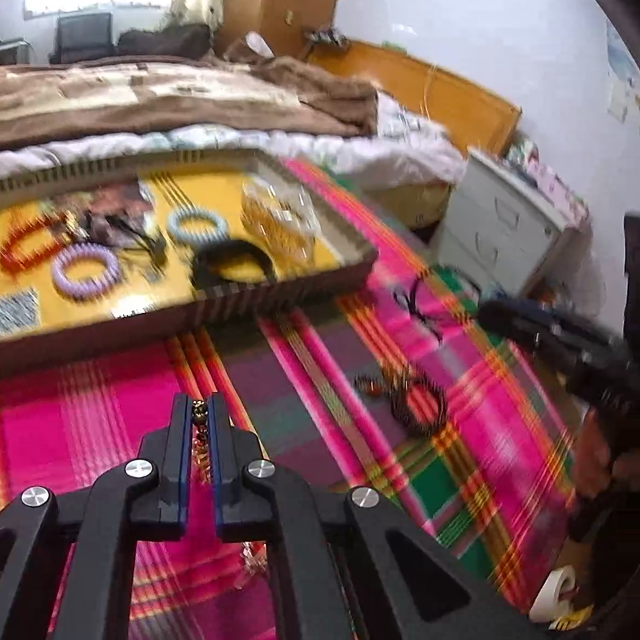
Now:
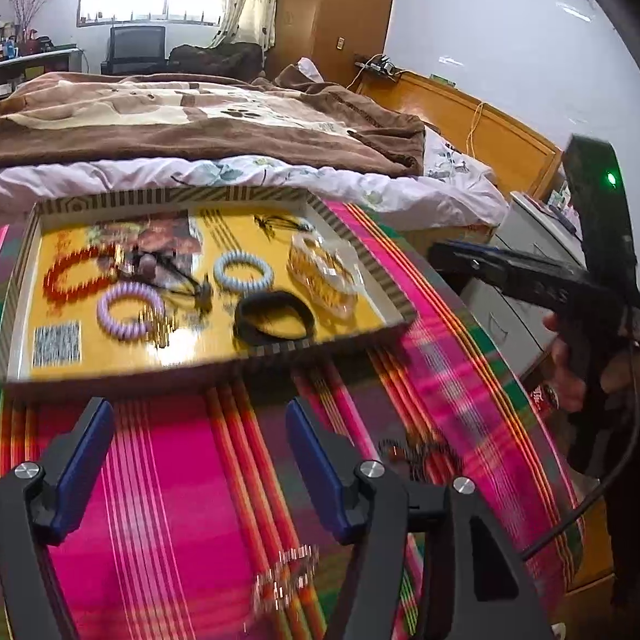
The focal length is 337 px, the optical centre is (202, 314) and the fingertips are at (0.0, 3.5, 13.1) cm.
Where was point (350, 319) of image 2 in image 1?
[309, 261]
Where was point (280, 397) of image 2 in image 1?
[246, 343]
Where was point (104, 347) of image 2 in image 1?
[61, 308]
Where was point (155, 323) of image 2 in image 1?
[111, 281]
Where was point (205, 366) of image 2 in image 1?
[163, 310]
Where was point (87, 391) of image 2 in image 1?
[45, 350]
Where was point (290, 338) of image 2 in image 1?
[249, 282]
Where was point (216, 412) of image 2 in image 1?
[180, 359]
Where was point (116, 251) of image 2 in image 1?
[68, 218]
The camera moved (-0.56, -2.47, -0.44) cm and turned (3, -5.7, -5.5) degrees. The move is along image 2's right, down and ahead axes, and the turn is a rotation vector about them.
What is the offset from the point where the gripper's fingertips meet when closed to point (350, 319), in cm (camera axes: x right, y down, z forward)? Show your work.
Same point in image 1: (309, 261)
Lens distortion: small
With the camera's turn undone = (309, 261) rotated by (-3, 5.7, 5.5) degrees = (350, 290)
Shift in y = 290 - 319 = -29 px
Pixels from centre = 290 - 314 = -24 px
Depth = (focal length * move down - pixels from centre * move ahead) / shift = (337 * (-2.47) - (-24) * (-0.44)) / (-29) = (-832.39 - 10.56) / (-29) = -842.95 / (-29) = 29.1 cm
Right of the camera: about 13.7 cm
Down from the camera: about 0.4 cm
Offset = (right, down, depth) - fingertips = (13.7, 0.4, 29.1) - (0.0, 3.5, 13.1) = (13.7, -3.1, 16.0) cm
Between the fingers? no
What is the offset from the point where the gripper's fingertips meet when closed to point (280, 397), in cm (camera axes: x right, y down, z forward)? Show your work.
Same point in image 1: (246, 343)
Lens distortion: too large to triangulate
Depth: about 22.5 cm
Right of the camera: about 5.5 cm
Down from the camera: about 5.8 cm
Offset = (right, down, depth) - fingertips = (5.5, 5.8, 22.5) - (0.0, 3.5, 13.1) = (5.5, 2.3, 9.4) cm
Between the fingers? no
